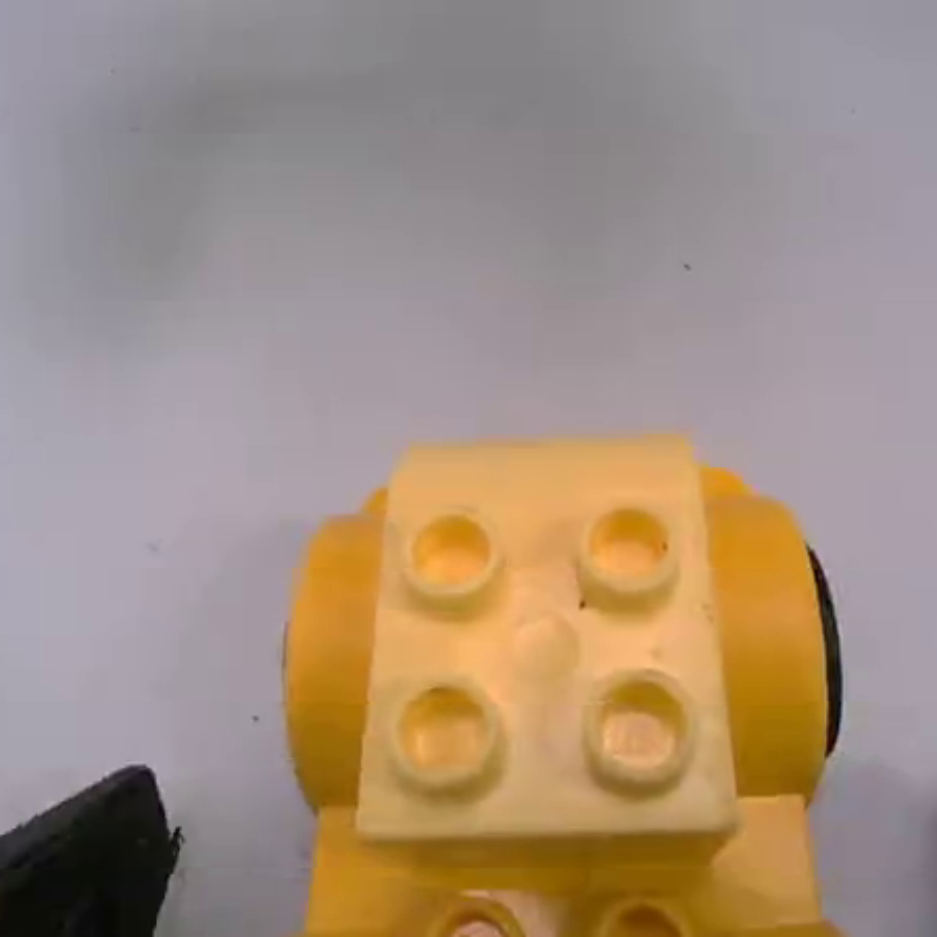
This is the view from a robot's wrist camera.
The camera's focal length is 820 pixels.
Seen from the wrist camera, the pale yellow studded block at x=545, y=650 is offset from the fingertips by 2 mm to the left.
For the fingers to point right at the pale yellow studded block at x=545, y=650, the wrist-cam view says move up.
